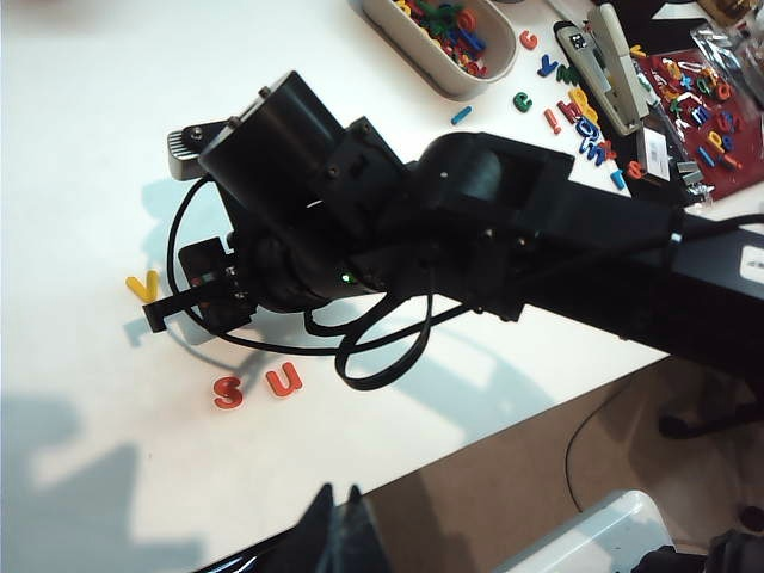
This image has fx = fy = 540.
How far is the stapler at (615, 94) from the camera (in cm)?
71.7
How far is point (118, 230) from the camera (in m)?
0.42
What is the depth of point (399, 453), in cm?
45.5
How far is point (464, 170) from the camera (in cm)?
22.2
